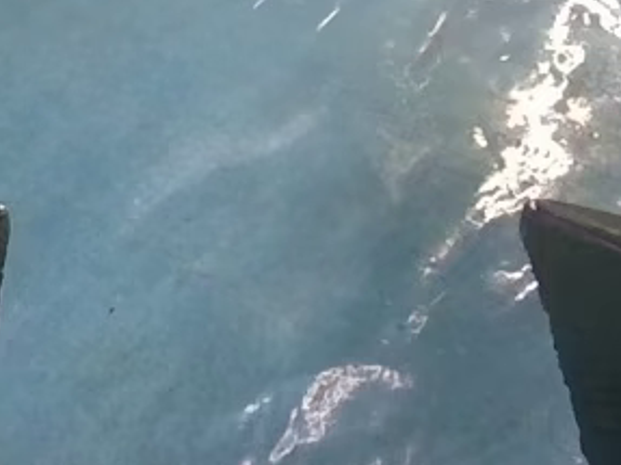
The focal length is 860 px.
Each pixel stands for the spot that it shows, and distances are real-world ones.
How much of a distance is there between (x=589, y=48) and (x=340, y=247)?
6.33 inches

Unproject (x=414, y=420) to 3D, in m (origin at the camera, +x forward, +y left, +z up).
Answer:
(0.183, -0.020, -0.038)

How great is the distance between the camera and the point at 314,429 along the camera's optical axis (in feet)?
0.582

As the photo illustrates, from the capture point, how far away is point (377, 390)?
0.614 feet

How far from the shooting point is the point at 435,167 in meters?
0.251

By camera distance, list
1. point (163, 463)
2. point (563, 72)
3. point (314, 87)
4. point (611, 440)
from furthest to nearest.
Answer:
point (563, 72), point (314, 87), point (163, 463), point (611, 440)

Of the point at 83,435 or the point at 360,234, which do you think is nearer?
the point at 83,435

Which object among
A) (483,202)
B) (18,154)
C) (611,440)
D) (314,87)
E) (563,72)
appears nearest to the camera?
(611,440)

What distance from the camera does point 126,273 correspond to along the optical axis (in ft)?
0.649

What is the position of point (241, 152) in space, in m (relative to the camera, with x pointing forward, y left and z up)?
(0.239, 0.020, 0.022)

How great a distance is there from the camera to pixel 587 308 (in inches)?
3.81

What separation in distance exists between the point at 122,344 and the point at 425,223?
90 millimetres

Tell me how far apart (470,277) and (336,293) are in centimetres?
3.6

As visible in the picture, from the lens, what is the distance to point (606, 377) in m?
0.093

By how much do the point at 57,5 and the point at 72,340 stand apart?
0.484 feet

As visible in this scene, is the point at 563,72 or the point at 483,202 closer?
the point at 483,202

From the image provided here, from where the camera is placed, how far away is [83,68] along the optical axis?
0.255 meters

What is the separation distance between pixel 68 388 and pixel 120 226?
0.050 meters

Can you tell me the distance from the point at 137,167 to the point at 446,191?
8.6cm

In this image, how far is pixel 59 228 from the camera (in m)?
0.204

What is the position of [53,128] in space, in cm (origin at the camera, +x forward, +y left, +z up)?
(23.1, 7.2, 2.9)

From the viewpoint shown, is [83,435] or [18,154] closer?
[83,435]

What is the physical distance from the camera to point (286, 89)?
26.8cm
